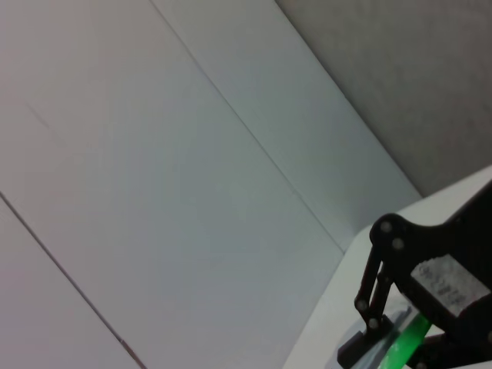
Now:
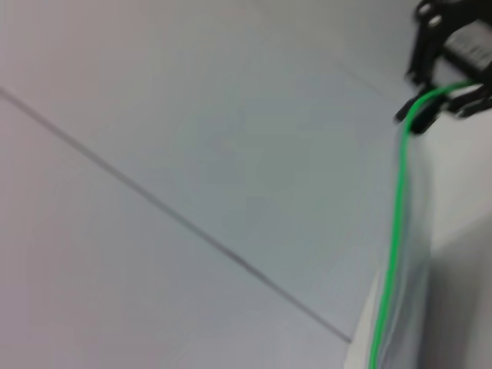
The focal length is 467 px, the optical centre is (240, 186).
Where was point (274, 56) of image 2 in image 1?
[215, 138]
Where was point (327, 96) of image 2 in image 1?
[257, 188]
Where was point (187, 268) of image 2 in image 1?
[68, 338]
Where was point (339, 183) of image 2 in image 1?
[251, 277]
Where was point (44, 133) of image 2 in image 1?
out of view
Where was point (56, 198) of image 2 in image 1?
out of view
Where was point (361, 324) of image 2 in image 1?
out of view
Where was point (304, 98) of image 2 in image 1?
[236, 184]
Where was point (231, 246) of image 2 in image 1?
[124, 322]
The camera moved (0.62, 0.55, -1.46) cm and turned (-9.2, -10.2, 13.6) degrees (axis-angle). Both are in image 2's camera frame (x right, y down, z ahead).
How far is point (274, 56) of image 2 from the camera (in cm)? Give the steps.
Same point in image 1: (215, 138)
Lens distortion: small
Corrected for the turn = (215, 138) rotated by (9.2, 10.2, -13.6) degrees = (278, 58)
Parallax in x = 278 - 274 = 4 px, too small to triangulate
Depth: about 65.6 cm
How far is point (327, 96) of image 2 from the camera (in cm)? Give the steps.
Same point in image 1: (257, 188)
Lens distortion: small
Corrected for the turn = (257, 188) rotated by (9.2, 10.2, -13.6) degrees = (333, 98)
Parallax in x = 333 - 327 = 6 px, too small to triangulate
Depth: about 66.9 cm
